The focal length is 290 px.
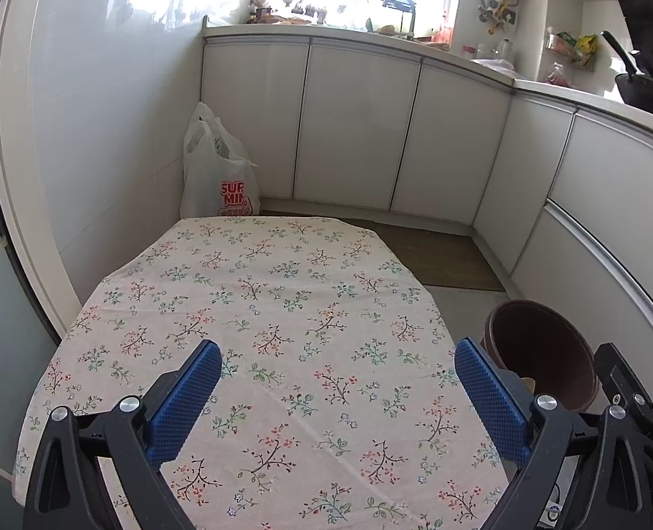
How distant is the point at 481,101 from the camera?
0.882m

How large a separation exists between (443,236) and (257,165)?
860 mm

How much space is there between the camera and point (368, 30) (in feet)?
3.732

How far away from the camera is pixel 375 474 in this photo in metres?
0.250

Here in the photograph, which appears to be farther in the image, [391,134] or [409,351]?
[391,134]

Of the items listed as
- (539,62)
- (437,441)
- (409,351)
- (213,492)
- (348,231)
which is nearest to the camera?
(213,492)

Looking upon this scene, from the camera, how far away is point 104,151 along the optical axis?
1.615 ft

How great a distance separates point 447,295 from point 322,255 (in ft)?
1.833

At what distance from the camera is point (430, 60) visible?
81.4 centimetres

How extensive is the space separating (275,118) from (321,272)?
0.730 m

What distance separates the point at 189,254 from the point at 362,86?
2.676ft

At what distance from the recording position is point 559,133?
0.620m

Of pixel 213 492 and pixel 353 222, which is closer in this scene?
pixel 213 492

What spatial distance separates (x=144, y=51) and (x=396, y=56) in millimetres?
815

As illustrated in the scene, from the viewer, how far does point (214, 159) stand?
33.94 inches

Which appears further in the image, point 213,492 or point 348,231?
point 348,231

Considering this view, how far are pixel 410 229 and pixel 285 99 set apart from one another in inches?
29.81

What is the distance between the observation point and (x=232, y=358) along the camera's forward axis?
0.355 metres

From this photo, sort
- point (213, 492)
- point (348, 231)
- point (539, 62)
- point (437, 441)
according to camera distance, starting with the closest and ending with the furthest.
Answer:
point (213, 492) → point (437, 441) → point (348, 231) → point (539, 62)

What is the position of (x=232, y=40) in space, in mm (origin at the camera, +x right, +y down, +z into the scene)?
(-351, -806, 780)

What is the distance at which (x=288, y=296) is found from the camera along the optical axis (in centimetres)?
46.3

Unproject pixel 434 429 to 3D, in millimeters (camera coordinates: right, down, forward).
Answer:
(129, 201, 296)

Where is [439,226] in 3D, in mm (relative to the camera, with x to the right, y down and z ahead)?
(504, -173, 1230)
